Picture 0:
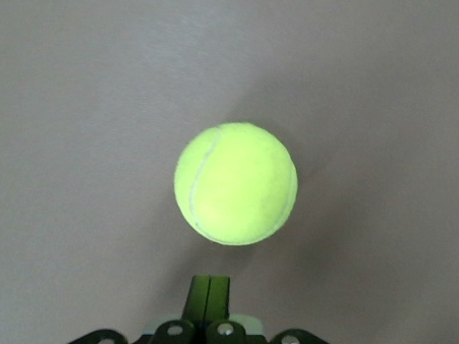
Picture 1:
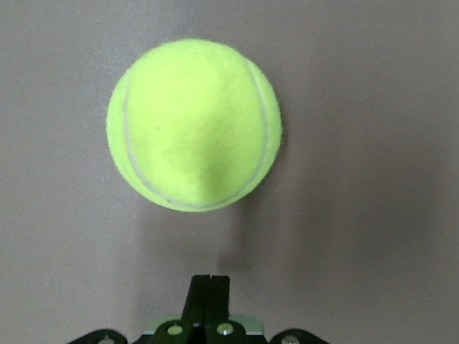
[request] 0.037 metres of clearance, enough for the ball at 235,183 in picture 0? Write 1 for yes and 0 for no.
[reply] 0
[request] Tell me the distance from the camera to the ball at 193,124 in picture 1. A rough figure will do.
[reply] Somewhere near 0.13 metres.
